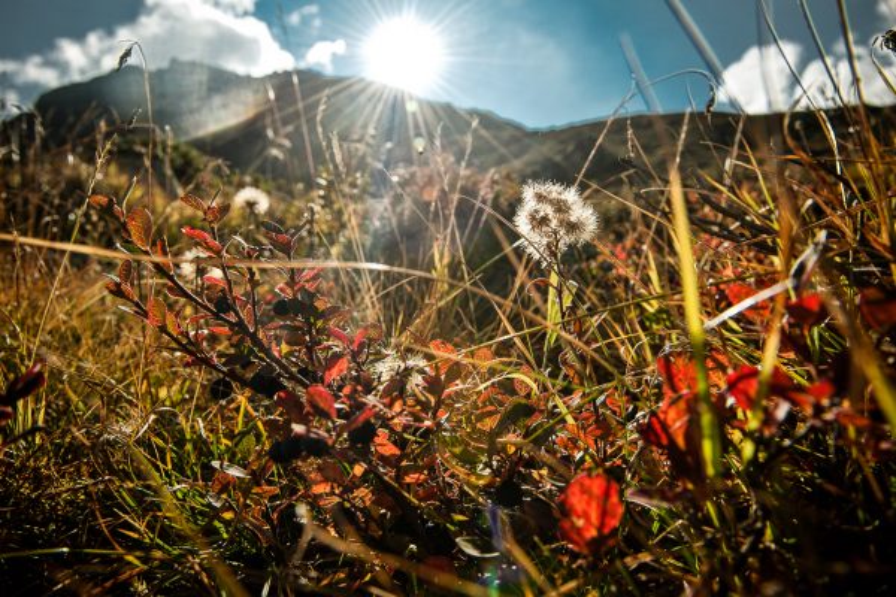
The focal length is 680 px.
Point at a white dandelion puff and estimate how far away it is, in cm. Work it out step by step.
Location: (553, 220)
Opposite edges: (520, 205), (593, 236)
Size in the image = √((593 − 520)² + (236 − 205)²) = 79 px
Real size ≈ 3.2 cm
Depth = focal length × real size ÷ size in the image = 680 × 3.2 ÷ 79 = 27.5 cm
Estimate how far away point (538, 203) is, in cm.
28.1
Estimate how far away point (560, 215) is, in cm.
27.0
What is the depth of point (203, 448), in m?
0.317
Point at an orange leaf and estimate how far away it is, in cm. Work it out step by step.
Location: (590, 511)
Opposite edges: (577, 549), (602, 475)
Size in the image = √((602 − 577)² + (549 − 475)²) = 78 px
Real size ≈ 1.9 cm
Depth = focal length × real size ÷ size in the image = 680 × 1.9 ÷ 78 = 16.6 cm
